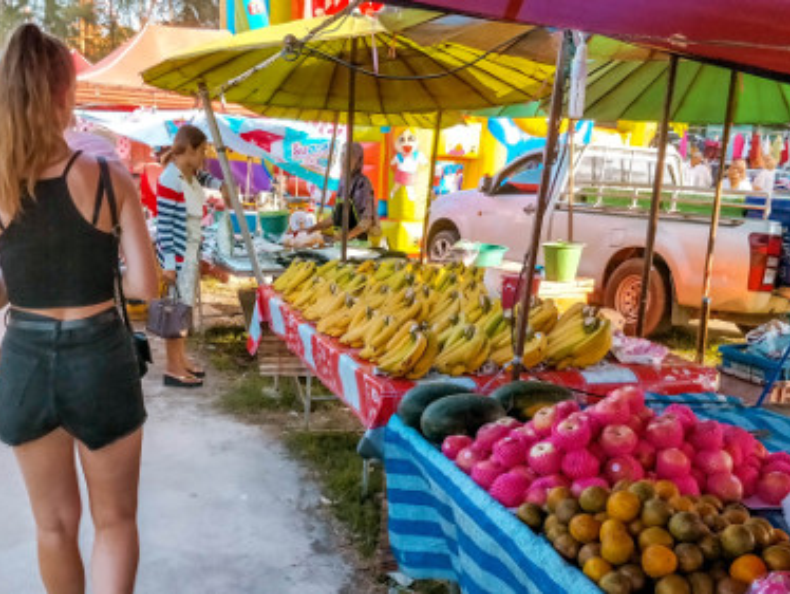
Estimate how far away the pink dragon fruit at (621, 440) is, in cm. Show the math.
Edges: (598, 440), (638, 440)
Real size ≈ 13.3 cm
Size in pixels = 638 − 598 = 40 px
Focal length ≈ 740 px
Distance = focal length × real size / size in pixels = 740 × 13.3 / 40 = 246.1 cm
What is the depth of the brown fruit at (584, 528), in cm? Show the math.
Edges: (567, 528), (600, 528)
Real size ≈ 9.2 cm
Size in pixels = 600 − 567 = 33 px
Distance = focal length × real size / size in pixels = 740 × 9.2 / 33 = 206.3 cm
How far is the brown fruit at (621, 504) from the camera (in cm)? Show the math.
Edges: (606, 506), (640, 506)
Real size ≈ 9.9 cm
Size in pixels = 640 − 606 = 34 px
Distance = focal length × real size / size in pixels = 740 × 9.9 / 34 = 215.5 cm
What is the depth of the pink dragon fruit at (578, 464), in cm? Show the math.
Edges: (561, 464), (600, 464)
Real size ≈ 12.7 cm
Size in pixels = 600 − 561 = 39 px
Distance = focal length × real size / size in pixels = 740 × 12.7 / 39 = 241.0 cm
